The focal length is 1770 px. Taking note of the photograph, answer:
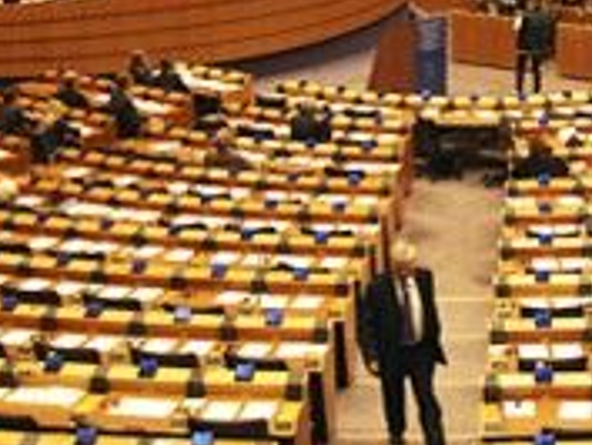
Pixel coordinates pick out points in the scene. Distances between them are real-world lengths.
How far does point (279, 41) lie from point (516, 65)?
11.8ft

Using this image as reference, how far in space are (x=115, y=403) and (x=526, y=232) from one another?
539 cm

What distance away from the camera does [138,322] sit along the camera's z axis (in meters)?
13.2

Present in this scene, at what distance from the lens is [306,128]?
19.9 meters

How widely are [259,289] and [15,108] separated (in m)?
6.77

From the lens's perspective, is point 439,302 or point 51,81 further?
point 51,81

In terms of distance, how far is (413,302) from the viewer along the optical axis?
38.9ft

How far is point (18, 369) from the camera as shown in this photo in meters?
12.2

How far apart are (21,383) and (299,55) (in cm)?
1632

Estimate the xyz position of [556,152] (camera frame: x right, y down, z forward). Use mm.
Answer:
(2819, -763, 19035)

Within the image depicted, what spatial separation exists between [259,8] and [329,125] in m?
6.55

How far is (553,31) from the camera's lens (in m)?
25.1

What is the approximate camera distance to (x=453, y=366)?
561 inches

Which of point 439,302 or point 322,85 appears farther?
point 322,85

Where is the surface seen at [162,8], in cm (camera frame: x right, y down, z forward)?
(-183, -297, 2509)

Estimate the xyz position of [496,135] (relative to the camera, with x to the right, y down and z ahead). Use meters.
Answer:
(2.32, -1.01, 20.47)

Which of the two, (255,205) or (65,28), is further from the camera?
(65,28)

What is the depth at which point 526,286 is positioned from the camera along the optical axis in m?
13.7

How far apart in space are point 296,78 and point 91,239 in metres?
11.5

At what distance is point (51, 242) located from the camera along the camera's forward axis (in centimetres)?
1562

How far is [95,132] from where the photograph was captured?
20.0 metres
